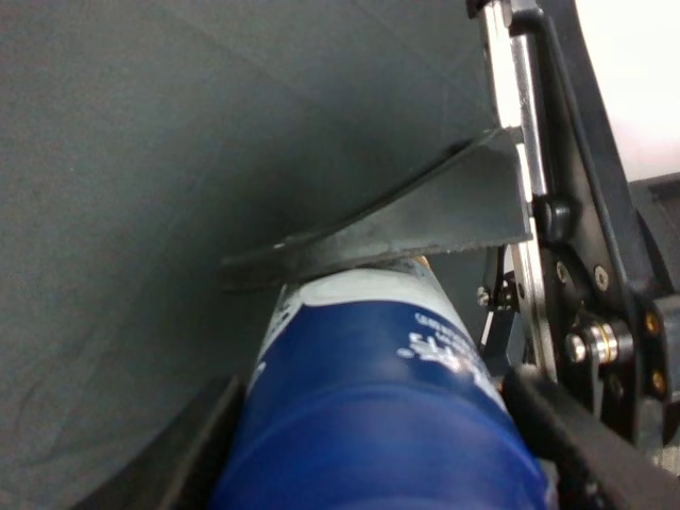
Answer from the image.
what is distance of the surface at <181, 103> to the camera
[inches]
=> That's 16.3 in.
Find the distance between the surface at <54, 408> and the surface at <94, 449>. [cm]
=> Close to 3.0 cm.
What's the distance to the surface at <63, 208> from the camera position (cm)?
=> Around 36.4 cm.
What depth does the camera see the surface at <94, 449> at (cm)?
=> The surface at <94, 449> sits about 34.3 cm away.
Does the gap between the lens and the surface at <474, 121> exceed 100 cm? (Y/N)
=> N
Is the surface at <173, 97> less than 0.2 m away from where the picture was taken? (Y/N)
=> N
